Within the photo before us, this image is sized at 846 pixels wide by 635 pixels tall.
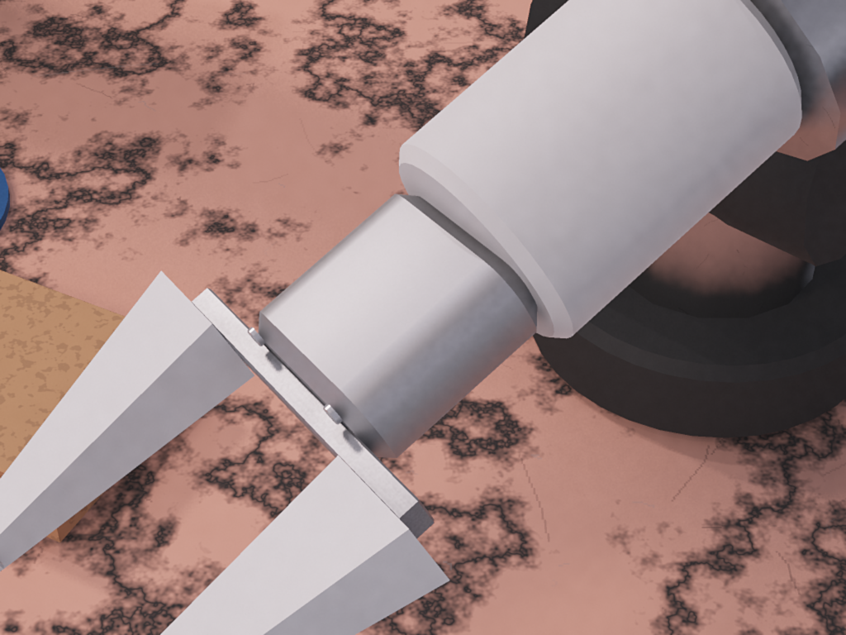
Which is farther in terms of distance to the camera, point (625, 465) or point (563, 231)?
point (625, 465)

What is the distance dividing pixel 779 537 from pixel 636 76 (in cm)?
23.2

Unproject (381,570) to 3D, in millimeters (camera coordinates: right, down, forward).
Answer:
(-8, 50, 314)

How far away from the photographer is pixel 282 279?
2.029 feet

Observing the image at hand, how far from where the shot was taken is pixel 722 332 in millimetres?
544

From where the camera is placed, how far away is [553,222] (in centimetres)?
33.6

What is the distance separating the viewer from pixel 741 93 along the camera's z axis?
346 millimetres

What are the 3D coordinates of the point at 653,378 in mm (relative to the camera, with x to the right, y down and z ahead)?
(79, 21, 539)

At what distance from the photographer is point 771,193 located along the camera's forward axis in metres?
0.479

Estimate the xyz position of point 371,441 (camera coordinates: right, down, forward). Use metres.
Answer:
(-0.011, 0.027, 0.339)

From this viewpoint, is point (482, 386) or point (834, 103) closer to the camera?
point (834, 103)

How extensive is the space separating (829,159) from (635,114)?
15.1 centimetres

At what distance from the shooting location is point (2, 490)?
369 mm

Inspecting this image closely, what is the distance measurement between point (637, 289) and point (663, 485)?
0.070 metres

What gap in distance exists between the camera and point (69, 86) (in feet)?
2.353

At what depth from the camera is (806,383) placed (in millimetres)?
541

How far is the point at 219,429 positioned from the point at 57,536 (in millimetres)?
71

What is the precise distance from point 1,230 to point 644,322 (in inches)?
10.51

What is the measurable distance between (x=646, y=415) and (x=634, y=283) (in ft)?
0.154

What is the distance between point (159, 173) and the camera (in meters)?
0.669
